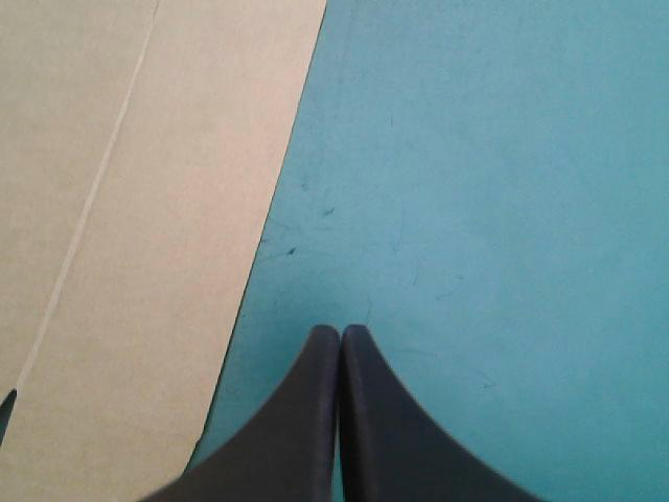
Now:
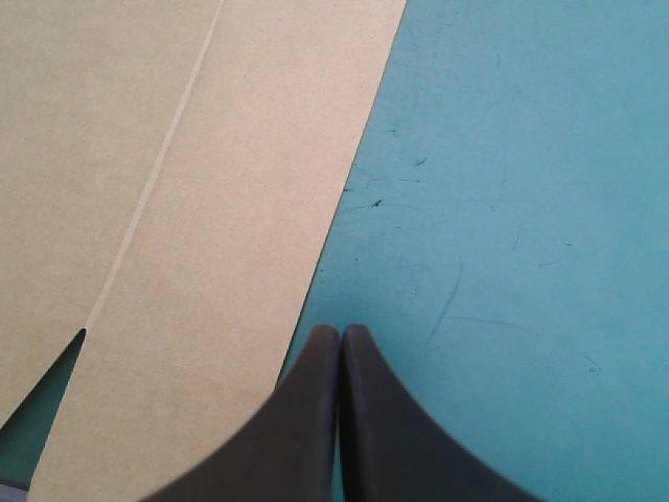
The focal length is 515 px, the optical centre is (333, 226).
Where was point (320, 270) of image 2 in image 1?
[241, 317]
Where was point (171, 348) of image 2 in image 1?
[102, 403]
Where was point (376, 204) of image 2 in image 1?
[291, 252]
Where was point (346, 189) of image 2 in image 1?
[262, 240]
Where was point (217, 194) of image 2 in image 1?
[141, 252]
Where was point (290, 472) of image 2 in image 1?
on the gripper
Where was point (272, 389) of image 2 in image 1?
[200, 433]
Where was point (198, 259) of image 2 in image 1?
[124, 316]
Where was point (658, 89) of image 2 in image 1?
[527, 138]
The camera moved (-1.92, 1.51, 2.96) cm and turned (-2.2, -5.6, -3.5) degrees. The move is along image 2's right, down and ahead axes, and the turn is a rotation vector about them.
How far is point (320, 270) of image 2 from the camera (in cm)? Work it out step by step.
In image 1: (241, 317)
Lens distortion: small
Without the rotation = (241, 317) rotated by (2.2, 5.6, 3.5) degrees = (288, 292)
Parallax in x = 288 - 320 = -32 px
Pixels from centre = 288 - 333 = -45 px
Depth = (focal length × move right - pixels from centre × move ahead) / parallax = (515 × (-1.92) - (-45) × 2.96) / (-32) = (-988.8 - (-133.2)) / (-32) = -855.6 / (-32) = 26.7 cm
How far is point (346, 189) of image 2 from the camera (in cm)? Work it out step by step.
In image 1: (262, 240)
Lens distortion: small
Without the rotation = (262, 240) rotated by (2.2, 5.6, 3.5) degrees = (313, 217)
Parallax in x = 313 - 346 = -33 px
Pixels from centre = 313 - 333 = -20 px
Depth = (focal length × move right - pixels from centre × move ahead) / parallax = (515 × (-1.92) - (-20) × 2.96) / (-33) = (-988.8 - (-59.2)) / (-33) = -929.6 / (-33) = 28.2 cm
